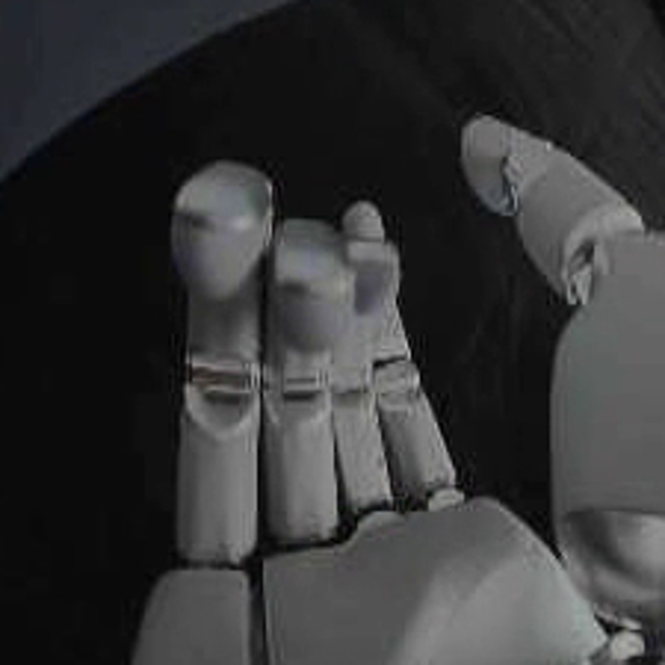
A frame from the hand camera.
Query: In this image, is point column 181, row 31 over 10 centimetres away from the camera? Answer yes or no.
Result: Yes
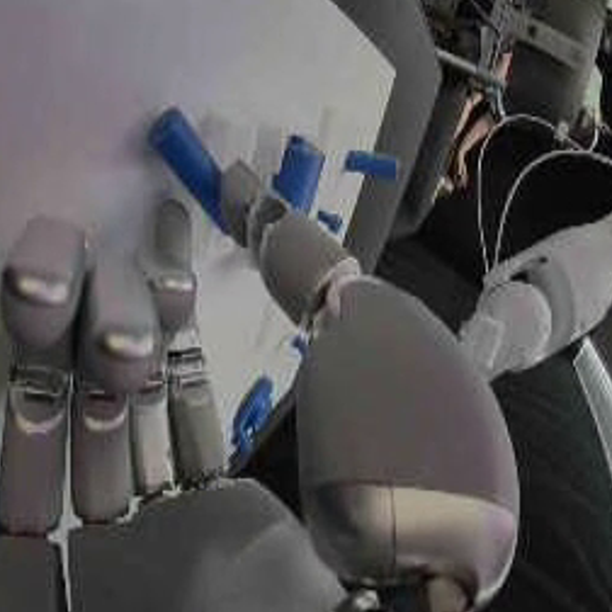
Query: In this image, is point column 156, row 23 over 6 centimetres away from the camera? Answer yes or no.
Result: Yes
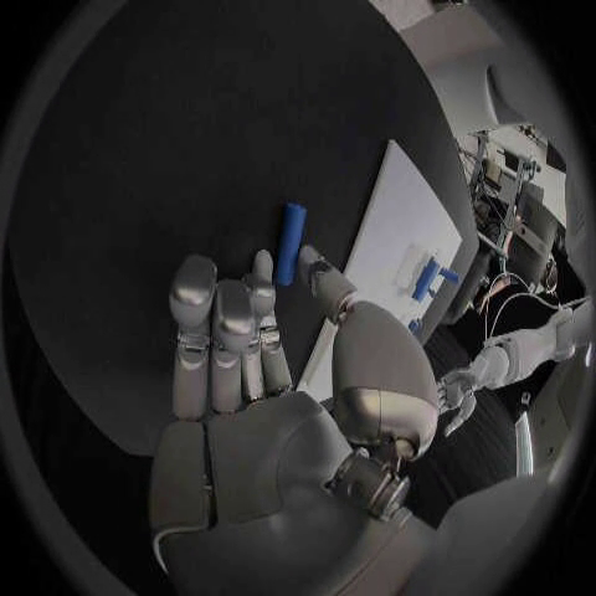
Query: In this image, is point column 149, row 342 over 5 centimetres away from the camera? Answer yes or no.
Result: Yes
